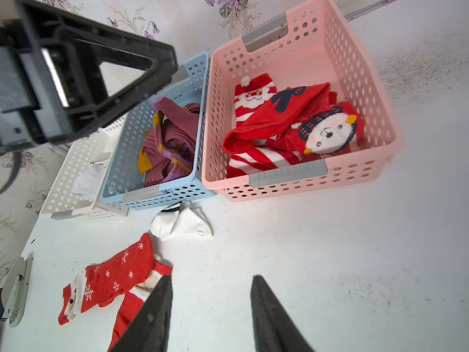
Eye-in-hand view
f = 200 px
**gripper has to go right for the pink basket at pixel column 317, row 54? Format: JSON**
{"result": true}

**How much do the fingers need to go left or right to get in line with the red sock at pixel column 108, row 279? Measure in cm. Format: JSON Use signs: + is left.**
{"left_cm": 18.7}

**Estimate how much forward motion is left before the fingertips come level with the pink basket. Measure in cm. Format: JSON**
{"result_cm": 36.8}

**How far above or below the gripper's pointing line is the pink basket in the wrist camera image? Measure in cm. Format: JSON Positive means up.**
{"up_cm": 10.6}

